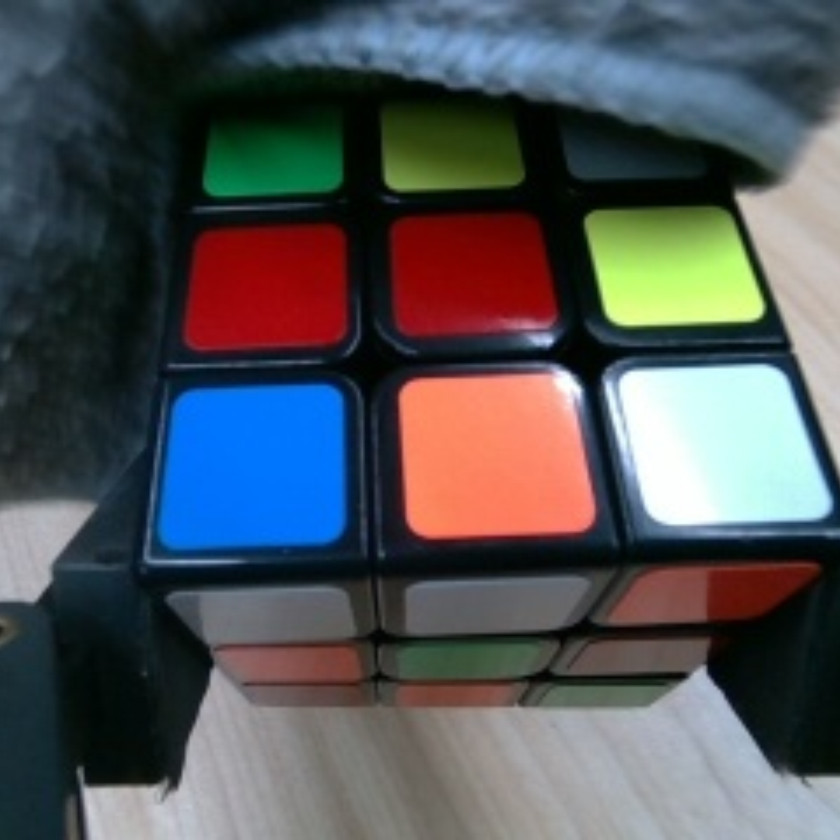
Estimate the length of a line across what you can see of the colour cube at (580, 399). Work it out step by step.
Actual size ≈ 5.9 cm
Edge pixels: (162, 399), (806, 399)
Size in pixels = 806 - 162 = 644 px
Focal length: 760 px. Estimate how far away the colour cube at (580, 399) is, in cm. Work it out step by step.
Depth = focal length * actual size / size in pixels = 760 * 5.9 / 644 = 7.0 cm
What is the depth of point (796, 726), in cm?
7.1
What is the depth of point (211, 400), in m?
0.07
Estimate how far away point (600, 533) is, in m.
0.06
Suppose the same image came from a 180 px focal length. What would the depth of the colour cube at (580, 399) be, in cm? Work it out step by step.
Depth = focal length * actual size / size in pixels = 180 * 5.9 / 644 = 1.6 cm
